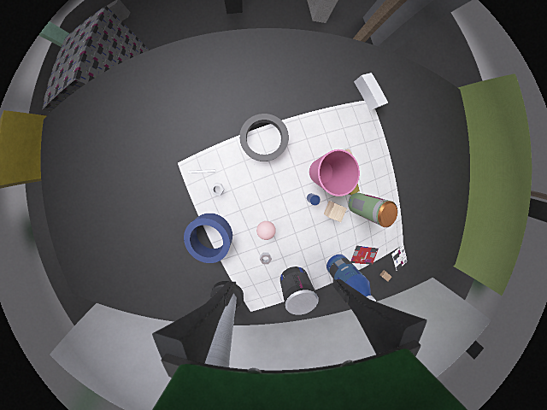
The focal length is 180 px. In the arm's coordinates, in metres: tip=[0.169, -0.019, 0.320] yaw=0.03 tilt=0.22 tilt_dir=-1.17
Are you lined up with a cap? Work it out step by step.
Cap: pixel (313, 199)
Where the gripper would land: (268, 214)
Gap right in the picture: about 0.096 m
Gap up in the picture: about 0.037 m
Picture right, in the arm's axes = (cos(yaw), sin(yaw)) = (cos(0.03), sin(0.03)) = (1.000, 0.030)
Picture up, in the arm's axes = (-sin(yaw), cos(yaw)) = (-0.030, 1.000)
Move = gap right * picture right + gap up * picture up = 0.096 * (1.000, 0.030) + 0.037 * (-0.030, 1.000) = (0.095, 0.040) m
Goal = tip + move = (0.169, -0.019) + (0.095, 0.040) = (0.264, 0.021) m
Distance to move = sqrt(0.095^2 + 0.040^2) = 0.103 m
Lined up (within 0.02 m)? 0.103 >= 0.02, so no
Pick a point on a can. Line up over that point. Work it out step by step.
Can: pixel (297, 291)
Where the gripper would land: (268, 214)
Gap right in the picture: about 0.053 m
Gap up in the picture: about -0.142 m
Picture right, in the arm's axes = (cos(yaw), sin(yaw)) = (cos(0.03), sin(0.03)) = (1.000, 0.030)
Picture up, in the arm's axes = (-sin(yaw), cos(yaw)) = (-0.030, 1.000)
Move = gap right * picture right + gap up * picture up = 0.053 * (1.000, 0.030) + (-0.142) * (-0.030, 1.000) = (0.057, -0.140) m
Goal = tip + move = (0.169, -0.019) + (0.057, -0.140) = (0.226, -0.159) m
Distance to move = sqrt(0.057^2 + (-0.140)^2) = 0.151 m
Already lined up (within 0.02 m)? 0.151 >= 0.02, so no
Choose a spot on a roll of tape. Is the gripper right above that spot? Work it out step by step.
Roll of tape: pixel (202, 249)
Where the gripper would land: (268, 214)
Gap right in the picture: about -0.158 m
Gap up in the picture: about -0.078 m
Picture right, in the arm's axes = (cos(yaw), sin(yaw)) = (cos(0.03), sin(0.03)) = (1.000, 0.030)
Picture up, in the arm's axes = (-sin(yaw), cos(yaw)) = (-0.030, 1.000)
Move = gap right * picture right + gap up * picture up = -0.158 * (1.000, 0.030) + (-0.078) * (-0.030, 1.000) = (-0.156, -0.083) m
Goal = tip + move = (0.169, -0.019) + (-0.156, -0.083) = (0.013, -0.102) m
Distance to move = sqrt((-0.156)^2 + (-0.083)^2) = 0.177 m
Lined up (within 0.02 m)? 0.177 >= 0.02, so no
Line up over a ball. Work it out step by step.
Ball: pixel (266, 230)
Where the gripper would land: (268, 214)
Gap right in the picture: about -0.007 m
Gap up in the picture: about -0.025 m
Picture right, in the arm's axes = (cos(yaw), sin(yaw)) = (cos(0.03), sin(0.03)) = (1.000, 0.030)
Picture up, in the arm's axes = (-sin(yaw), cos(yaw)) = (-0.030, 1.000)
Move = gap right * picture right + gap up * picture up = -0.007 * (1.000, 0.030) + (-0.025) * (-0.030, 1.000) = (-0.006, -0.025) m
Goal = tip + move = (0.169, -0.019) + (-0.006, -0.025) = (0.163, -0.044) m
Distance to move = sqrt((-0.006)^2 + (-0.025)^2) = 0.026 m
Already lined up (within 0.02 m)? 0.026 >= 0.02, so no
